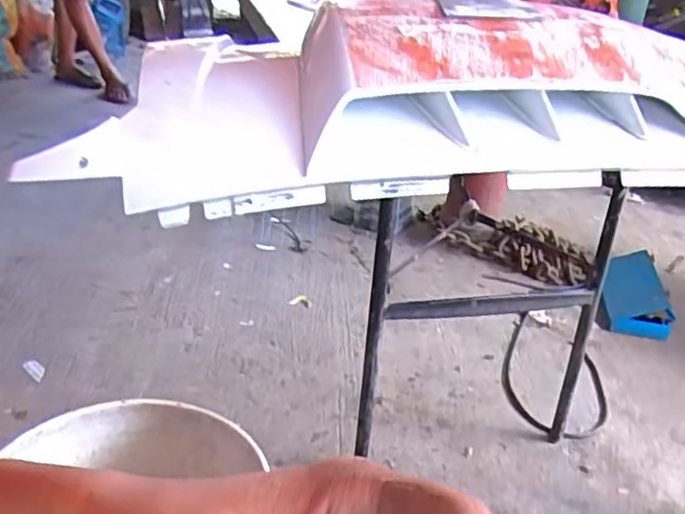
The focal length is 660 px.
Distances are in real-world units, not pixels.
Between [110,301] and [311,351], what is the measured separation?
1.567 feet

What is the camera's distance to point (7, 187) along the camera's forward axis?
6.237ft

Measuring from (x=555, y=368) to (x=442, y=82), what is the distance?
0.882 meters

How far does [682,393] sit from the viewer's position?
140.4cm

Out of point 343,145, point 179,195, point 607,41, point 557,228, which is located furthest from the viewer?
point 557,228

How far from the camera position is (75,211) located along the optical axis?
1.811 metres

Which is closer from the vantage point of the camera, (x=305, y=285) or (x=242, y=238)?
(x=305, y=285)

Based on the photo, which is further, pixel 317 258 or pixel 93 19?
pixel 93 19

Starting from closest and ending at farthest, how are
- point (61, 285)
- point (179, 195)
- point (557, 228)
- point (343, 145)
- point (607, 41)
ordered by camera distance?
point (179, 195), point (607, 41), point (343, 145), point (61, 285), point (557, 228)

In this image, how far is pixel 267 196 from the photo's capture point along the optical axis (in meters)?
0.756

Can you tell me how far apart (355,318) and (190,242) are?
0.514 metres

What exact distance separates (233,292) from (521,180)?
944 mm

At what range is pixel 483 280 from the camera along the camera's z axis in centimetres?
173.9

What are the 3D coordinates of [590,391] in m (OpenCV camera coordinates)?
(0.517, 0.281, 1.354)

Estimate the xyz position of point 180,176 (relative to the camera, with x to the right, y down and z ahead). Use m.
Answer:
(-0.178, -0.089, 0.744)

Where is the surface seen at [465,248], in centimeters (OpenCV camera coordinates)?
(34.0, -2.4, 181.3)

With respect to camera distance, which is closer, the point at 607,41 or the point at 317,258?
the point at 607,41

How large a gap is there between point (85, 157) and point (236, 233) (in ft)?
3.732

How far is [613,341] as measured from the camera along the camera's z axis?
5.382ft

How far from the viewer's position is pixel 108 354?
1.402 m

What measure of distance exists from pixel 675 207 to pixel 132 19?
2.222 m

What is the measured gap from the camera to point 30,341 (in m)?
1.408

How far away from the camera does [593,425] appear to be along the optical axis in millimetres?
1278
